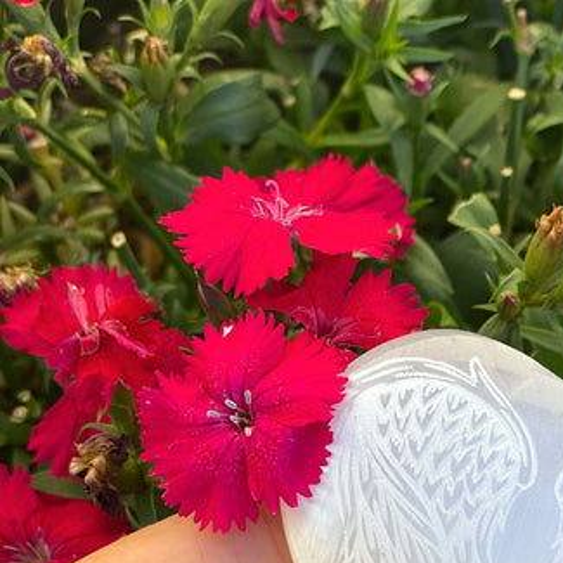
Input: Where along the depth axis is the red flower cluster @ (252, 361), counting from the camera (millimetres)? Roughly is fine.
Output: Maybe 222 mm.
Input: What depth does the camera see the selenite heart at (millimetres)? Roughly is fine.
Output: Roughly 218 mm.
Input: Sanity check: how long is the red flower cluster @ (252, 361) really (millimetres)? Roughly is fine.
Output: Best guess, 53 mm.
